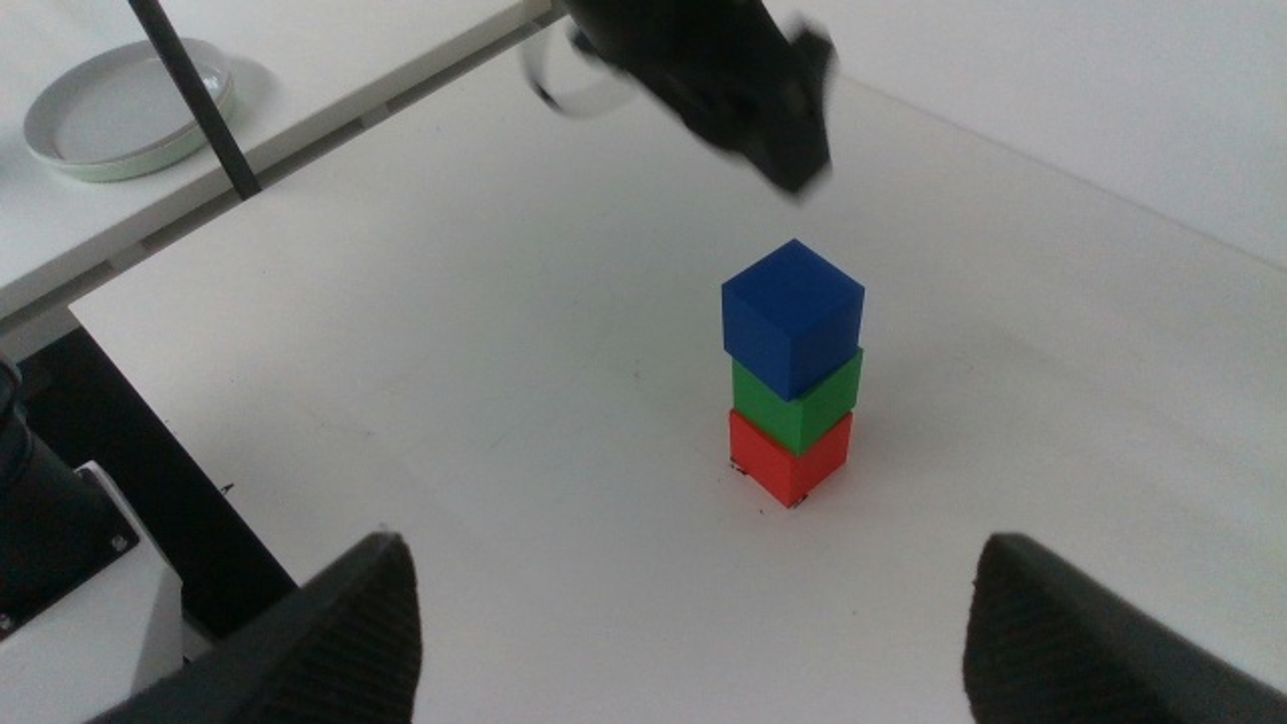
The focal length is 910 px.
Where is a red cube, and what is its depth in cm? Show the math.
Pixel: (789, 473)
Edge pixels: (732, 458), (844, 459)
Apparent size = √((844 - 732)² + (459 - 458)²) = 112 px
True size ≈ 6.6 cm
Distance = focal length × true size / apparent size = 910 × 6.6 / 112 = 53.6 cm
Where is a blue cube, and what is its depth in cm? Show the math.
Pixel: (793, 300)
Edge pixels: (741, 273), (844, 361)
Apparent size = √((844 - 741)² + (361 - 273)²) = 135 px
True size ≈ 6.8 cm
Distance = focal length × true size / apparent size = 910 × 6.8 / 135 = 45.8 cm
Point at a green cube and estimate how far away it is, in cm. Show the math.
Pixel: (797, 419)
Edge pixels: (737, 410), (855, 398)
Apparent size = √((855 - 737)² + (410 - 398)²) = 119 px
True size ≈ 6.4 cm
Distance = focal length × true size / apparent size = 910 × 6.4 / 119 = 48.9 cm
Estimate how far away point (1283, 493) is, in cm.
51.0
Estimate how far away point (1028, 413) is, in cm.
55.8
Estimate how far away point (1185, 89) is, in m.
0.576
